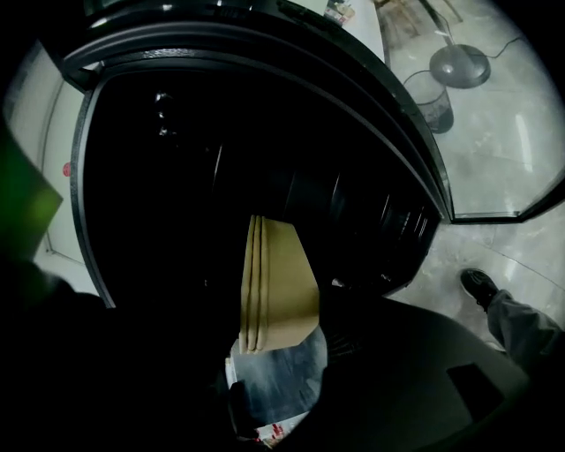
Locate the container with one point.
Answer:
[274,287]

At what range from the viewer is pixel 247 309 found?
0.261 feet
